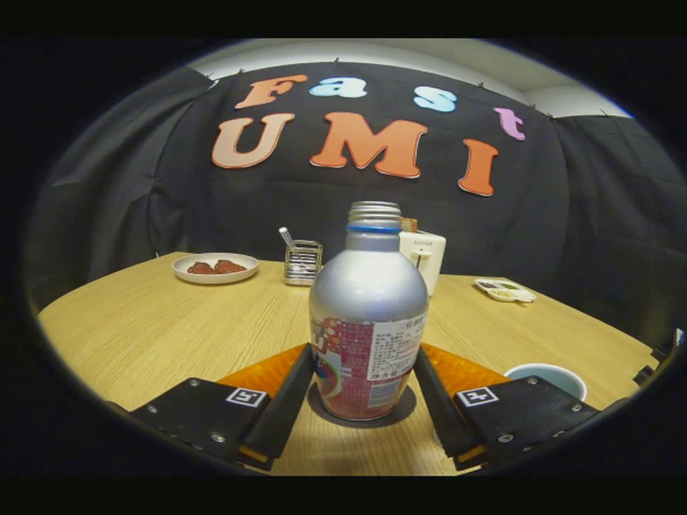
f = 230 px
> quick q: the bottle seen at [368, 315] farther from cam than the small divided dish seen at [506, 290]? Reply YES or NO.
NO
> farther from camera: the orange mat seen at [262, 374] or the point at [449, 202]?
point at [449, 202]
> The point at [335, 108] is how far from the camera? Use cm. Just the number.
74.8
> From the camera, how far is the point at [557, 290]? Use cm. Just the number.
77.5
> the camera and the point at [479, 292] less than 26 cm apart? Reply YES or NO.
NO
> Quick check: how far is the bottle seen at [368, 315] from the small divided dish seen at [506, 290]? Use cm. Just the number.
63.7
